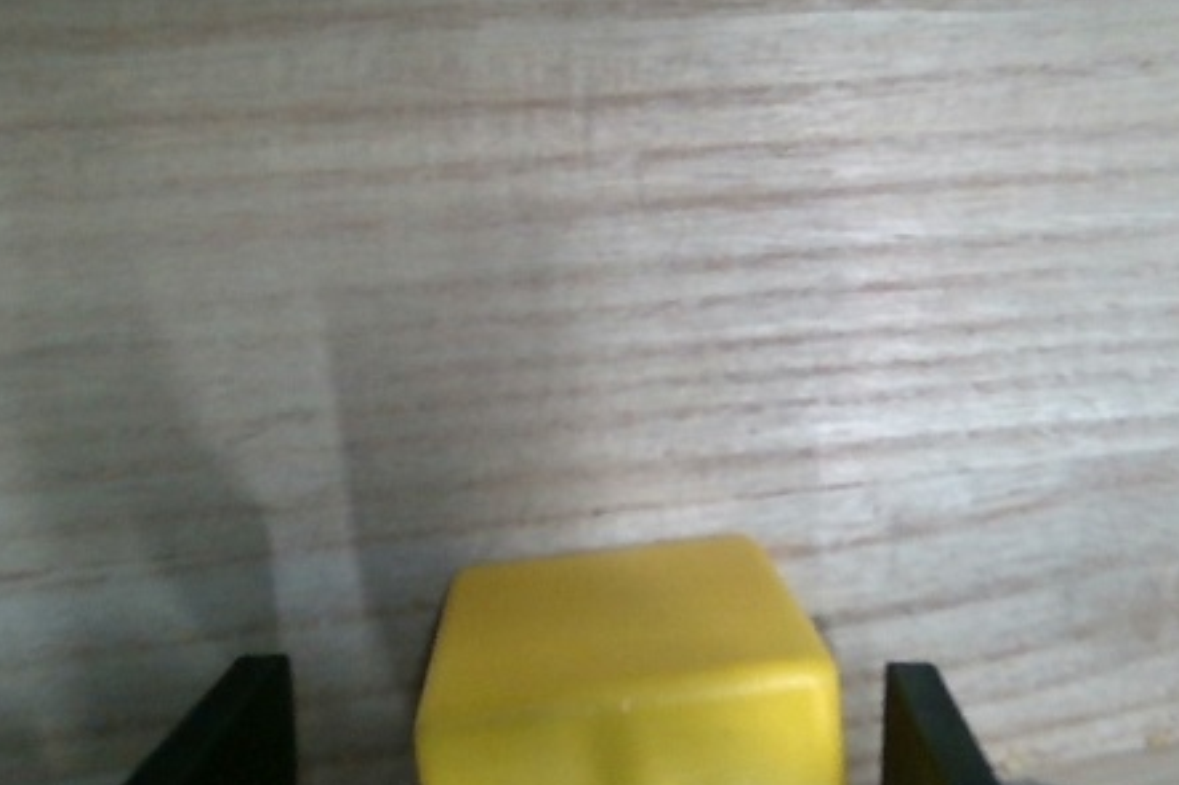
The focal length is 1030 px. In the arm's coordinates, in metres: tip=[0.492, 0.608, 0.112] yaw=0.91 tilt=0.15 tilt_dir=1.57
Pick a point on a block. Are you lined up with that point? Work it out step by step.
Block: at (626, 741)
Spot straight below the gripper: (598, 690)
Error right in the image ≈ 0.001 m
Error up in the image ≈ 0.011 m (as if seen from straight overhead; perspective puts the point's pixel below the landing spot)
Image right, in the arm's axes = (cos(yaw), sin(yaw)) = (cos(0.91), sin(0.91)) = (0.614, 0.790)
Image up, in the arm's axes = (-sin(yaw), cos(yaw)) = (-0.790, 0.614)
Move = error right · image right + error up · image up = 0.001 · (0.614, 0.790) + 0.011 · (-0.790, 0.614) = (-0.008, 0.008) m
New position = tip + move = (0.492, 0.608) + (-0.008, 0.008) = (0.484, 0.616) m
Length of the move = √((-0.008)² + 0.008²) = 0.011 m
Lined up (within 0.02 m)? 0.011 < 0.02, so yes
